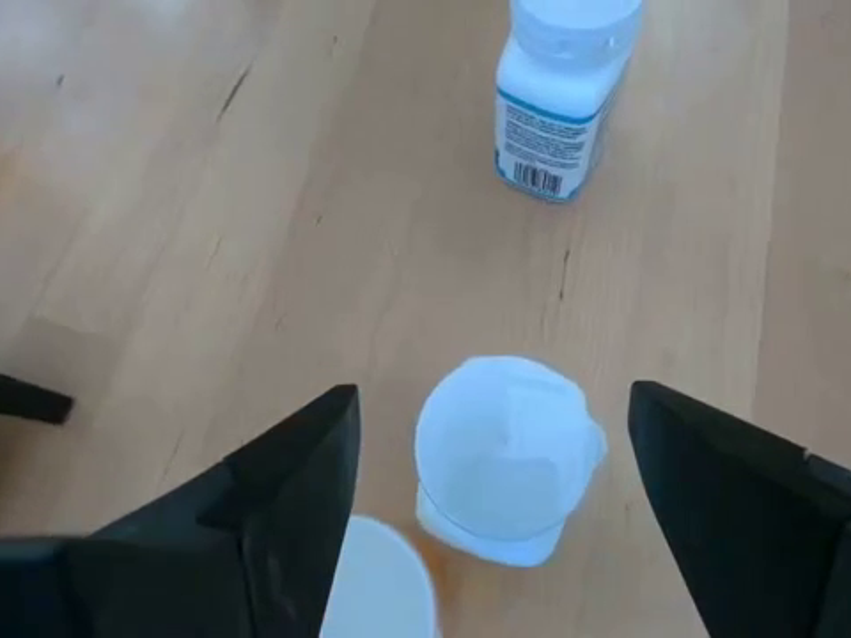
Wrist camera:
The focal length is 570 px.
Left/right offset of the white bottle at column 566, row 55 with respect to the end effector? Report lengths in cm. Something like 2.3 centimeters right.
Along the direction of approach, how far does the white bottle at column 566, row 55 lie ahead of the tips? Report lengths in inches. I'd say 3.5 inches.
